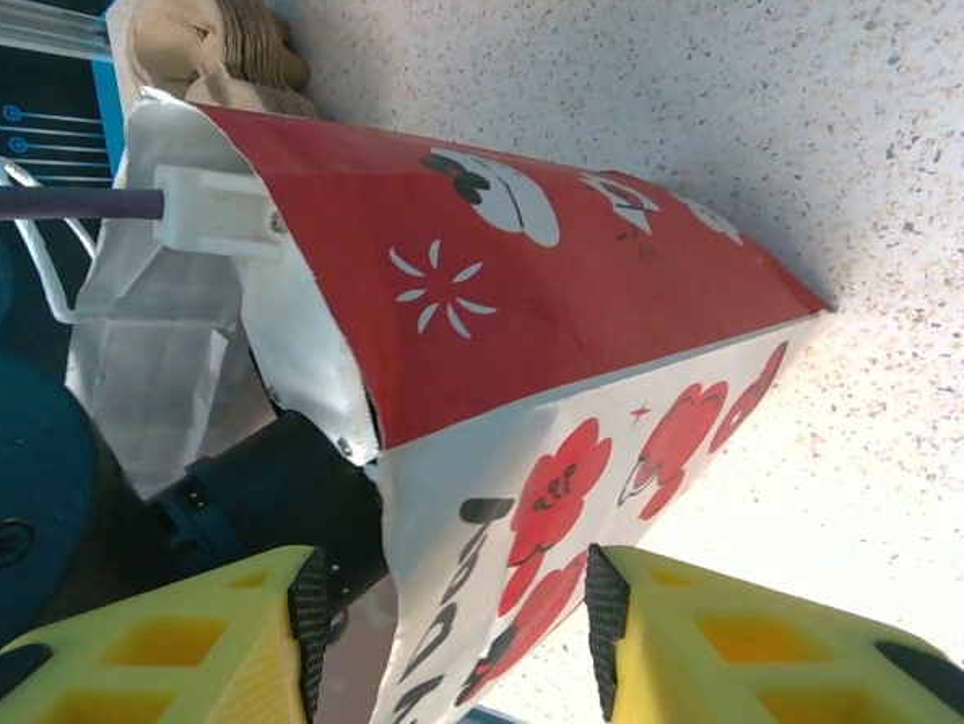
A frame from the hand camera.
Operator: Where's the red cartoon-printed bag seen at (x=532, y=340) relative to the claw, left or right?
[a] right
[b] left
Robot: [a]
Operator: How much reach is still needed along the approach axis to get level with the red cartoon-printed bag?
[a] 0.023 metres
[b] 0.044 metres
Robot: [b]
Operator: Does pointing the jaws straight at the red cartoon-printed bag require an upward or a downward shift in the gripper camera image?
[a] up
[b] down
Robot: [a]
